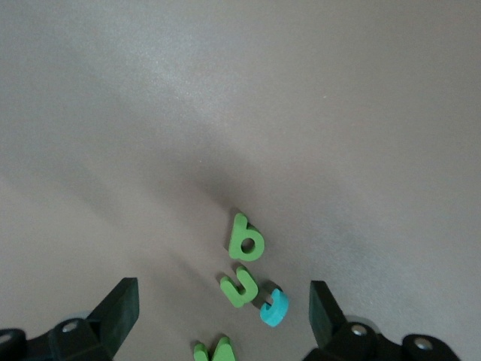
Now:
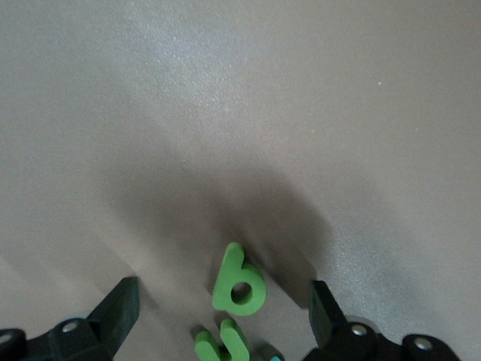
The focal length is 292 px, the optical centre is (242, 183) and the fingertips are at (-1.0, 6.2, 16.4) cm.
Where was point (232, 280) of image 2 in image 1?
[241, 237]
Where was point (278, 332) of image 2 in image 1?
[275, 272]
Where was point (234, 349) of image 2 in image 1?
[247, 284]
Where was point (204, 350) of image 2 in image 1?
[227, 287]
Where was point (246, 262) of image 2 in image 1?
[249, 224]
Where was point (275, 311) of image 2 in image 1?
[272, 257]
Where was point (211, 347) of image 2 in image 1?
[232, 285]
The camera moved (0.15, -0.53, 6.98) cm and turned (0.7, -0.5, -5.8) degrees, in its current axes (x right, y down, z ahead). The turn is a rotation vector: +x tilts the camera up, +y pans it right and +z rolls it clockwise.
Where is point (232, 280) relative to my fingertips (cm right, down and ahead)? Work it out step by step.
In image 1: (241, 237)
Lens distortion: small
Without the rotation = (241, 237) rotated by (-0.7, 0.5, 5.8) degrees = (238, 240)
Parallax in y = 240 - 280 = -40 px
Pixels from centre = 240 - 183 = 57 px
Depth = (focal length × move down - pixels from centre × move ahead) / parallax = (292 × (-0.53) - 57 × 6.98) / (-40) = (-154.76 - 397.86) / (-40) = -552.62 / (-40) = 13.8 cm
Right of the camera = (x - centre x) × depth / focal length = (232 - 242) × 13.8 / 292 = -0.5 cm
Down from the camera = (y - centre y) × depth / focal length = (280 - 183) × 13.8 / 292 = 4.6 cm
Offset = (right, down, depth) - fingertips = (-0.5, 4.6, 13.8) - (-1.0, 6.2, 16.4) = (0.5, -1.6, -2.6) cm
If I closed now, would that point be between the fingertips? no
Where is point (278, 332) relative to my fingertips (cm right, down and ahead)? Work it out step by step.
In image 1: (275, 272)
Lens distortion: small
Without the rotation = (275, 272) rotated by (-0.7, 0.5, 5.8) degrees = (268, 279)
Parallax in y = 279 - 332 = -53 px
Pixels from centre = 279 - 183 = 96 px
Depth = (focal length × move down - pixels from centre × move ahead) / parallax = (292 × (-0.53) - 96 × 6.98) / (-53) = (-154.76 - 670.08) / (-53) = -824.84 / (-53) = 15.6 cm
Right of the camera = (x - centre x) × depth / focal length = (278 - 242) × 15.6 / 292 = 1.9 cm
Down from the camera = (y - centre y) × depth / focal length = (332 - 183) × 15.6 / 292 = 8.0 cm
Offset = (right, down, depth) - fingertips = (1.9, 8.0, 15.6) - (-1.0, 6.2, 16.4) = (2.9, 1.8, -0.8) cm
If I closed now, would that point be between the fingertips? maybe
